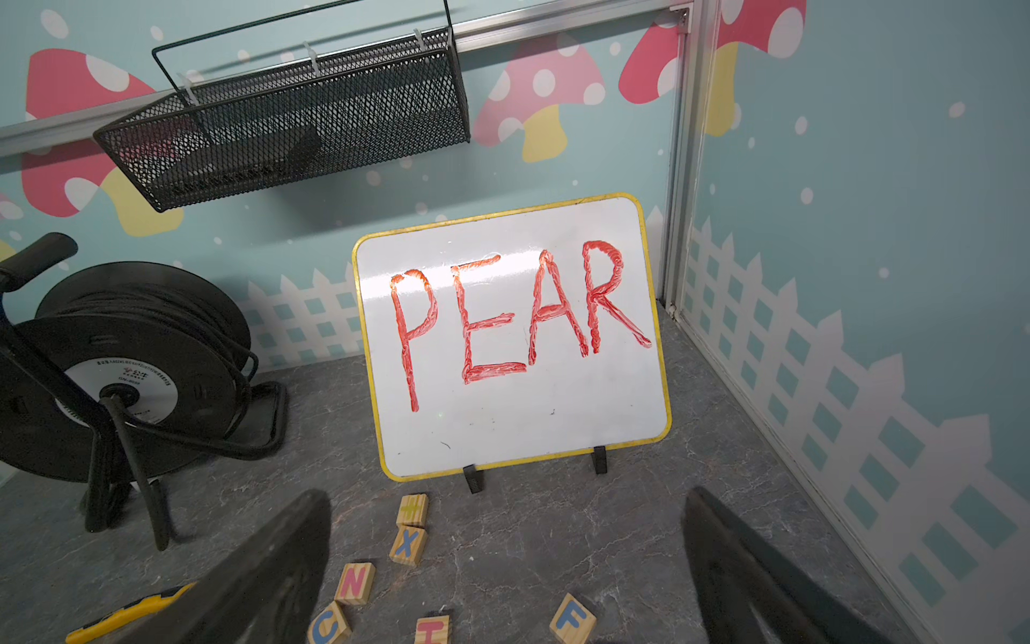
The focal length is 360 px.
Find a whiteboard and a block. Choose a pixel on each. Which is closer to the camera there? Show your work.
Whiteboard: at (491, 405), depth ≈ 43.6 cm
Block: at (359, 573), depth ≈ 37.3 cm
Compare the depths: 37.3 < 43.6
Answer: block
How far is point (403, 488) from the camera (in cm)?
45.6
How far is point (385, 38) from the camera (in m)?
0.488
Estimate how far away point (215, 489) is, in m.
0.497
